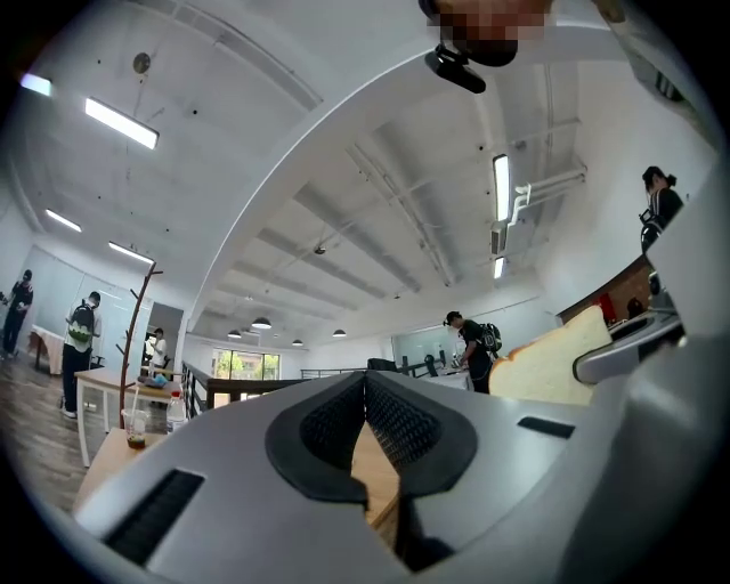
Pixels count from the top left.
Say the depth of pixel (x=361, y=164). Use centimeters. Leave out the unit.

194.1

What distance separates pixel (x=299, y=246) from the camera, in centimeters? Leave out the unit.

385.0

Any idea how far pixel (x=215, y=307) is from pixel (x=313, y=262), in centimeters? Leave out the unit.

435.1

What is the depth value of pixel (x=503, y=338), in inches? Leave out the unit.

167.3

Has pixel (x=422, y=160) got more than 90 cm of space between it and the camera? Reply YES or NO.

YES

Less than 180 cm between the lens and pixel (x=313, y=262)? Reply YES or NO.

NO

